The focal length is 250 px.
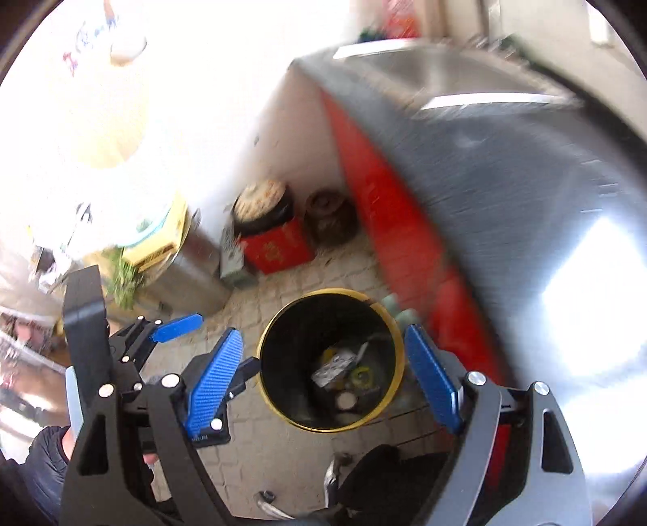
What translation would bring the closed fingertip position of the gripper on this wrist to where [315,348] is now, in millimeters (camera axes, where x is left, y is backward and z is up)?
(24, -464, -168)

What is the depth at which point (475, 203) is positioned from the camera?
0.452 ft

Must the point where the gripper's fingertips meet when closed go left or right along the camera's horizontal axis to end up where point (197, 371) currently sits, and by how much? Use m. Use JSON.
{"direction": "left", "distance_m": 0.049}

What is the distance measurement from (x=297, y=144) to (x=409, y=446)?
3.882 ft

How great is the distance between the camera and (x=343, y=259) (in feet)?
3.543

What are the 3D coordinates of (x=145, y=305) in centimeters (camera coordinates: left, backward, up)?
(92.0, -102.2, -20.5)

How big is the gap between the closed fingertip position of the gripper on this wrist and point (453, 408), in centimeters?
7.9

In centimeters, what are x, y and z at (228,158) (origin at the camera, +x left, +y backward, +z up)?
(39.0, -88.9, 43.3)

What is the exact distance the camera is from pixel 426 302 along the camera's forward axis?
0.396m

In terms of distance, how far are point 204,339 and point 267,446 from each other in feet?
1.877

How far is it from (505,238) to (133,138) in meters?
1.114

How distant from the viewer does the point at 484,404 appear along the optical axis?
0.185 feet

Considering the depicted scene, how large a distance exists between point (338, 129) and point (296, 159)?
1.128ft

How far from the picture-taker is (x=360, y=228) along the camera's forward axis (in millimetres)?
1130

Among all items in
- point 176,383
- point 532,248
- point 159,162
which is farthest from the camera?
point 159,162

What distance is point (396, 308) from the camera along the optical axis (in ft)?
1.576

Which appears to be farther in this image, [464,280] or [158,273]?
[158,273]

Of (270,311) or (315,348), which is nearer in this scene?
(315,348)

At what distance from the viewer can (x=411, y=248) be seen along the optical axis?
1.303ft

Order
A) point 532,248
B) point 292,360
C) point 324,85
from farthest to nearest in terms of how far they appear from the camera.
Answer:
point 292,360 > point 324,85 > point 532,248

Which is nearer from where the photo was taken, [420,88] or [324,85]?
[420,88]

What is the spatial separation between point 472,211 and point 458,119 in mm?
132

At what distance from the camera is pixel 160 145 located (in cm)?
73.4

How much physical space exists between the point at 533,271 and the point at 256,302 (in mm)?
1070

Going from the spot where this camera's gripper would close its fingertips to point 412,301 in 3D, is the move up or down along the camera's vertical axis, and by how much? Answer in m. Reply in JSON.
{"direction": "down", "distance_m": 0.039}

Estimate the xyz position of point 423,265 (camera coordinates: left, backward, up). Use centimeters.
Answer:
(-14.9, -35.7, 0.0)

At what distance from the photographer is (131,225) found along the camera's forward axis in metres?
0.692
